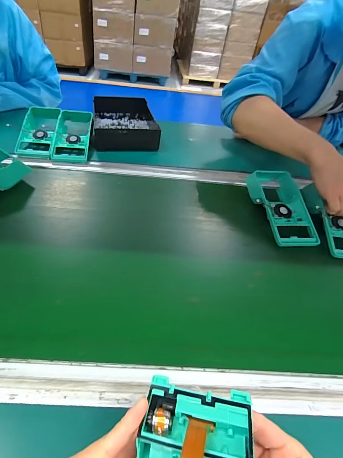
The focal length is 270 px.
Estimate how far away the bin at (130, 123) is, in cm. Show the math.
Edges: (92, 130), (161, 130)
Real size ~ 18.7 cm
Apparent size = 161 - 92 = 69 px
Depth = focal length * real size / apparent size = 270 * 18.7 / 69 = 73.2 cm
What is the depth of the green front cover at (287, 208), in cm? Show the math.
Edges: (263, 170), (301, 246)
Real size ~ 16.3 cm
Apparent size = sqrt((301 - 263)**2 + (246 - 170)**2) = 85 px
Depth = focal length * real size / apparent size = 270 * 16.3 / 85 = 51.8 cm
